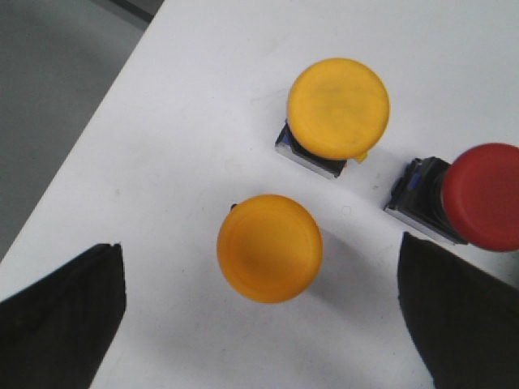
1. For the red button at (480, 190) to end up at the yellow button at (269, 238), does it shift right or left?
left
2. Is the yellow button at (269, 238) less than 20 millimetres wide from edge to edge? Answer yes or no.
No
